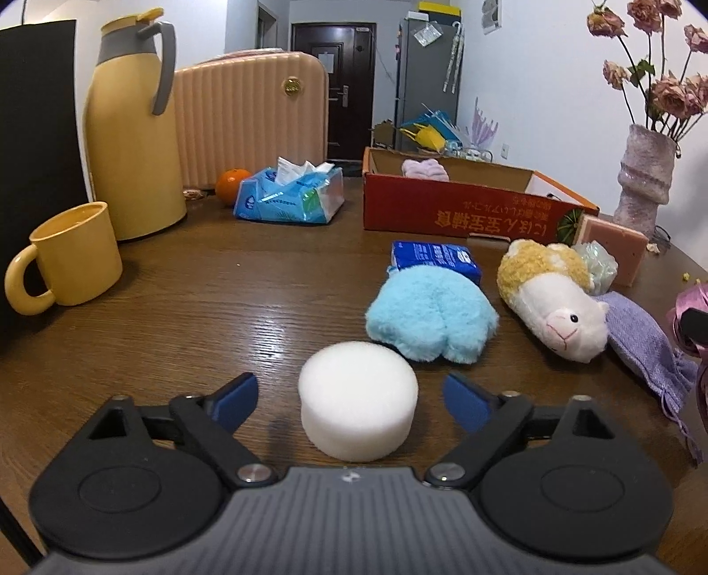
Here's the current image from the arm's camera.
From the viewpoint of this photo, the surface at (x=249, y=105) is 43.4 cm away.
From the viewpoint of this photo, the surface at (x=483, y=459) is 6.4 cm away.
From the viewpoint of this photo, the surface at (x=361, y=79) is 383.1 cm away.
